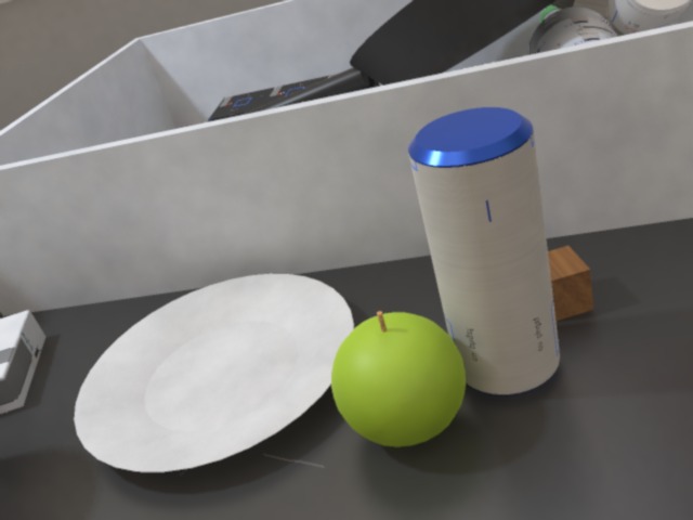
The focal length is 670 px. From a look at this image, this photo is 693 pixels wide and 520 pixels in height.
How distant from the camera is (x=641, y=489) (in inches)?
10.71

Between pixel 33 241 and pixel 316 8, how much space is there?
42.7 cm

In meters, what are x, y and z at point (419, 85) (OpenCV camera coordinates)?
(0.043, -0.104, 0.398)

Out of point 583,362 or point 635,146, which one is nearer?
point 583,362

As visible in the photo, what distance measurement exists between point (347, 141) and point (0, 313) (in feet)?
1.100

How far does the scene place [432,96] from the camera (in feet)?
1.315

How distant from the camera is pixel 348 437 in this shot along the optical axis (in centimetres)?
33.7

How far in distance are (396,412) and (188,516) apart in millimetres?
116

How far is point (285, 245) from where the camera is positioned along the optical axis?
473 millimetres

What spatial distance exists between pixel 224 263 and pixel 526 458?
0.269 metres

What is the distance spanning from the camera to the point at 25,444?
0.398 meters

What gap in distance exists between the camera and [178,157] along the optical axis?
44.6 cm

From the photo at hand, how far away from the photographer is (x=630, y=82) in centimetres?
38.1

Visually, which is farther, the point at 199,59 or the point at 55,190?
the point at 199,59

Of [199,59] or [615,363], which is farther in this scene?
[199,59]

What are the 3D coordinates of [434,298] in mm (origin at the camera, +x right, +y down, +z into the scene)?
(55, 24, 418)

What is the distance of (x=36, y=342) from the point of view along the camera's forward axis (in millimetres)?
480
